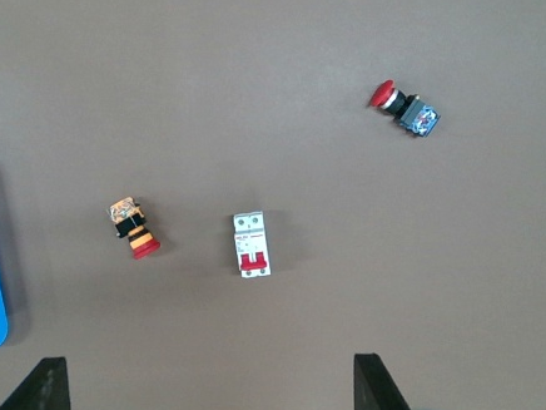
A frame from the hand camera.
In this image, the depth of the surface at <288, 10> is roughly 0.601 meters.
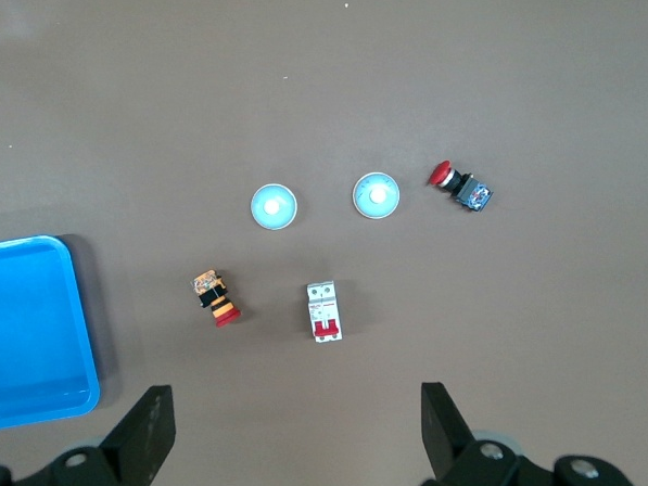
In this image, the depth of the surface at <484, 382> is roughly 0.618 meters.
